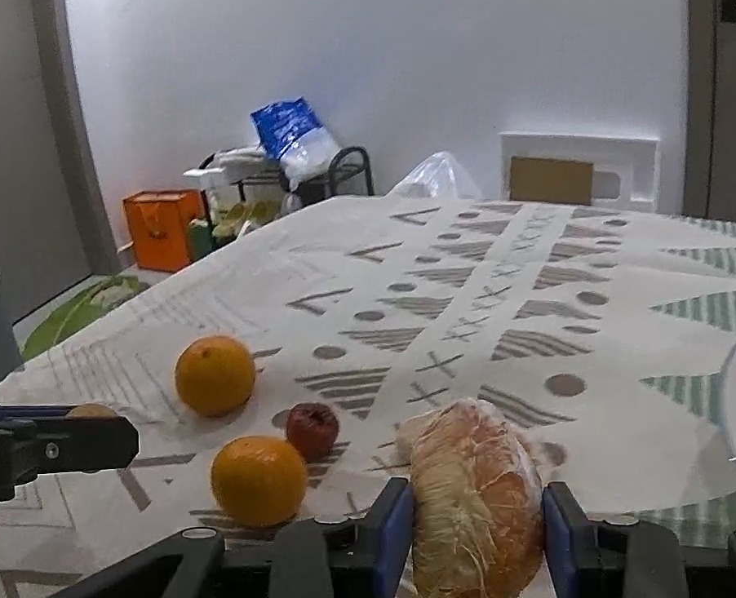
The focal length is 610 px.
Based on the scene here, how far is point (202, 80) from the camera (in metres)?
2.240

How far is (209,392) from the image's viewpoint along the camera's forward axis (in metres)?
0.297

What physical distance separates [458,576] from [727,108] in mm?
1630

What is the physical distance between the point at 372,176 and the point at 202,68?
2.817ft

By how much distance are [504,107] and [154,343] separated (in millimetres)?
1525

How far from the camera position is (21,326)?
2409 millimetres

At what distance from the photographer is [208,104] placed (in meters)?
2.269

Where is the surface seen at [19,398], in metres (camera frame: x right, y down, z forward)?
(-0.234, 0.059, 0.353)

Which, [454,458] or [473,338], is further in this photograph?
[473,338]

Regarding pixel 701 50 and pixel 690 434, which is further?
pixel 701 50

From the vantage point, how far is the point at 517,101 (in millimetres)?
1663

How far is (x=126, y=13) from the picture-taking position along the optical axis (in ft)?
7.568

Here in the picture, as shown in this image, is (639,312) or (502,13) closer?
(639,312)

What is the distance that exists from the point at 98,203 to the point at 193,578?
2.877 meters

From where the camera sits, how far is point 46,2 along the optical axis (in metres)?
2.204

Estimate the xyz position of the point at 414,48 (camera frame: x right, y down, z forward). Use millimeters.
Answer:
(119, -769, 1760)

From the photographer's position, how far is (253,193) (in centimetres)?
214.4
